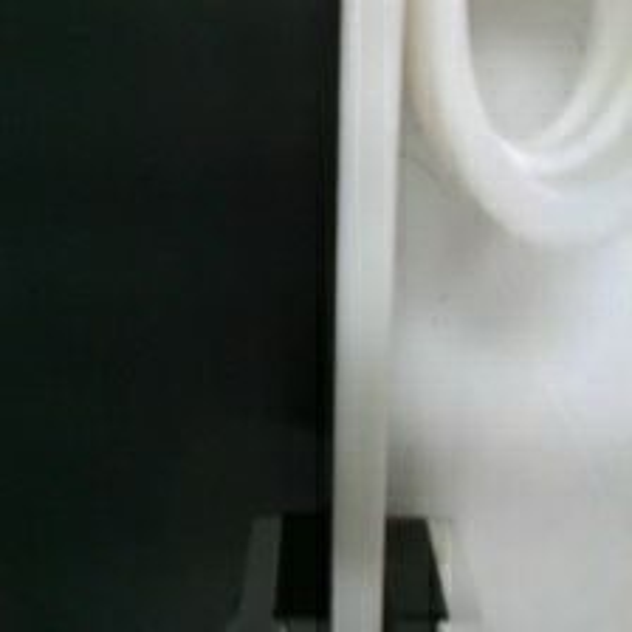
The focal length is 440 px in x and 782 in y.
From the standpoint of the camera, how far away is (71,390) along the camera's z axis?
10.5 centimetres

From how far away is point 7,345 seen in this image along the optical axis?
10.4cm

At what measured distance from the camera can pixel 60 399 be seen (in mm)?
106

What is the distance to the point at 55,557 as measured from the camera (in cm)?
11.3

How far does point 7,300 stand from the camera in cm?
10.3

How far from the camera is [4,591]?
115 mm
